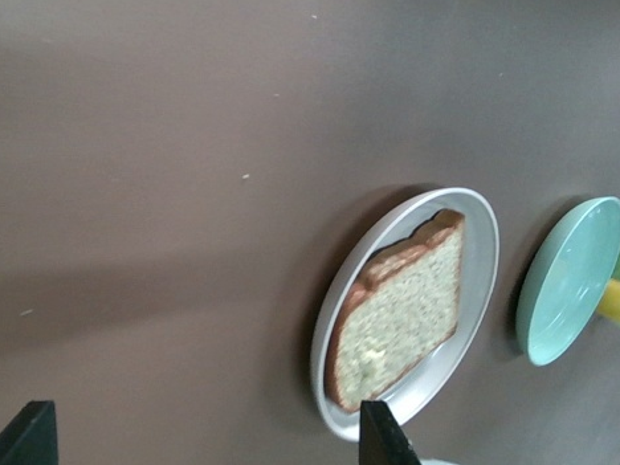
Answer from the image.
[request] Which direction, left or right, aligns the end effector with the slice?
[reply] Measured against the claw, the slice lies right.
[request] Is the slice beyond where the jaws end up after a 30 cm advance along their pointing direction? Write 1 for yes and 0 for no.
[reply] 0
